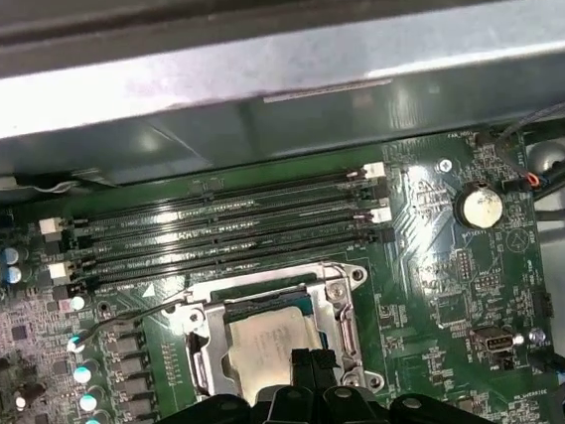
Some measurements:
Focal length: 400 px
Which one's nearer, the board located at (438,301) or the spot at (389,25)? spot at (389,25)
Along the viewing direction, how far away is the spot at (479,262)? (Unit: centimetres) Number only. 20
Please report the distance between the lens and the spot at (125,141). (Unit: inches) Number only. 5
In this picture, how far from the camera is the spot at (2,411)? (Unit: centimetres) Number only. 19
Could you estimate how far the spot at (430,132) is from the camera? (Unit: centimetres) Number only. 19
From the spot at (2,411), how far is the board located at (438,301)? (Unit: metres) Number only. 0.22
